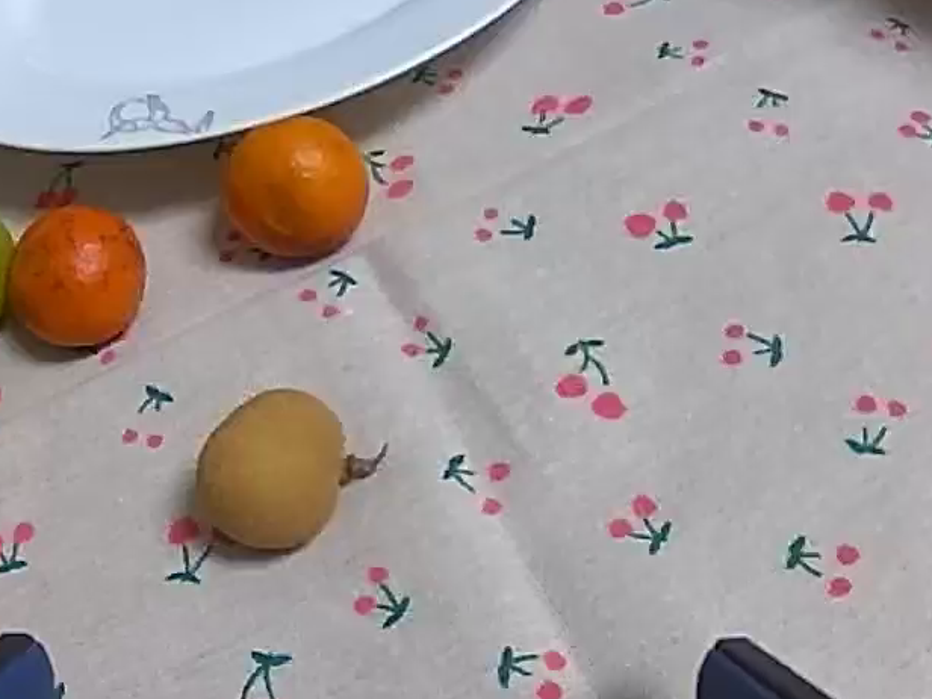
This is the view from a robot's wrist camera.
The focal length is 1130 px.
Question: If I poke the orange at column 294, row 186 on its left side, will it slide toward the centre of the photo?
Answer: yes

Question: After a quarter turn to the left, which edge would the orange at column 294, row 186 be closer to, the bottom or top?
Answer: bottom

